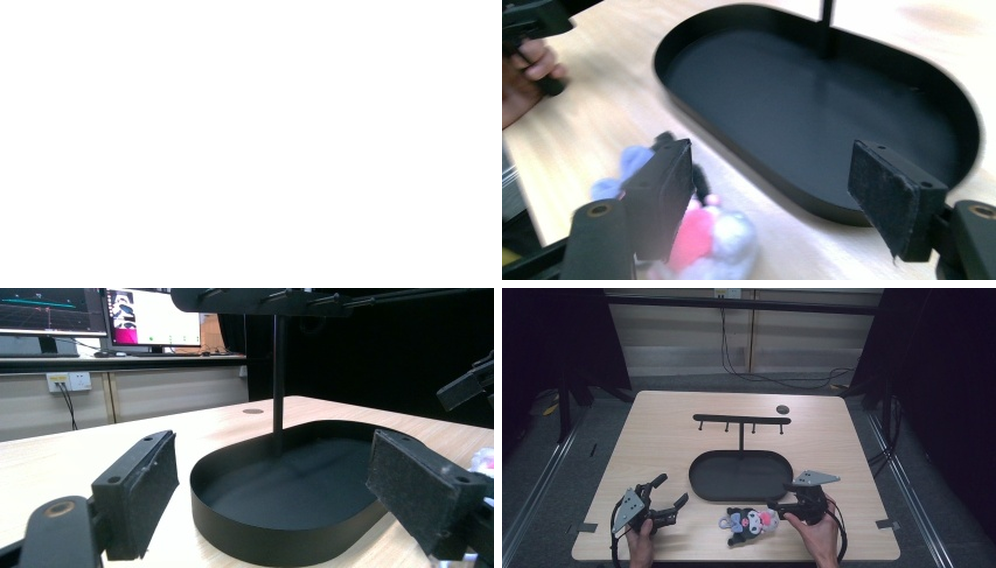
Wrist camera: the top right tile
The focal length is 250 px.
Prompt: camera to the toy located at x=695, y=233 distance pls
[A] 27 centimeters
[B] 13 centimeters
[C] 54 centimeters
Response: B

Prompt: Between the spot at pixel x=548, y=20 and the spot at pixel x=599, y=86, which is nearer the lens?
[A] the spot at pixel x=599, y=86
[B] the spot at pixel x=548, y=20
Response: B

Prompt: Work out how far the spot at pixel x=920, y=104 is from the camera's viewpoint.
[A] 91 centimeters
[B] 44 centimeters
[C] 21 centimeters
Response: C

Prompt: Which is nearest the camera out of the spot at pixel x=841, y=144 and the spot at pixel x=649, y=58?
[A] the spot at pixel x=649, y=58
[B] the spot at pixel x=841, y=144
Response: B

Prompt: What's the depth of the spot at pixel x=810, y=162 in this frame?
[A] 20 centimeters
[B] 5 centimeters
[C] 10 centimeters
[D] 3 centimeters
Response: A

Prompt: Depth estimate for the spot at pixel x=534, y=244, please.
[A] 26 centimeters
[B] 15 centimeters
Response: A

